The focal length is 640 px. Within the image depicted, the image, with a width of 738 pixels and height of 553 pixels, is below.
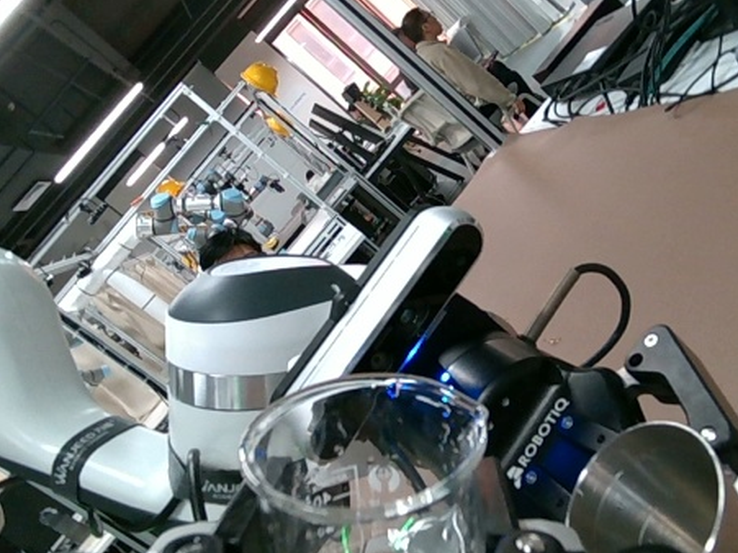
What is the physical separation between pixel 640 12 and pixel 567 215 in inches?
17.75

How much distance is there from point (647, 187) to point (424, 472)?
1.993 ft

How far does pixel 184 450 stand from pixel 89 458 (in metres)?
0.085

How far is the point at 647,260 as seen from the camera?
0.574 meters

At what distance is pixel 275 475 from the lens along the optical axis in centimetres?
14.8

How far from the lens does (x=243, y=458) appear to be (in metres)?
0.138

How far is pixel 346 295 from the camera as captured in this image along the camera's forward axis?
289 mm

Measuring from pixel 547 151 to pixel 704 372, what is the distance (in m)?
0.882

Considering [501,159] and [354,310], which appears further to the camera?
[501,159]

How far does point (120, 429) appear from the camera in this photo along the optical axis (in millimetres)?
435

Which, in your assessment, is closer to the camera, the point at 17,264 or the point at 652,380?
the point at 652,380

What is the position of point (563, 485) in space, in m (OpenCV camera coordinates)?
(0.083, 0.089, 0.267)

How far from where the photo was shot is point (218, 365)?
35.7cm

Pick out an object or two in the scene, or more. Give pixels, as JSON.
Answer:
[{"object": "beaker", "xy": [367, 512]}]

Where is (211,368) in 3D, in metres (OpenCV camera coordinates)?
(-0.085, 0.051, 0.358)

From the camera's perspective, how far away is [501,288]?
832 mm

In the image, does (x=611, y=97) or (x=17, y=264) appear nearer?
(x=17, y=264)

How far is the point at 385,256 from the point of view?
0.291 metres
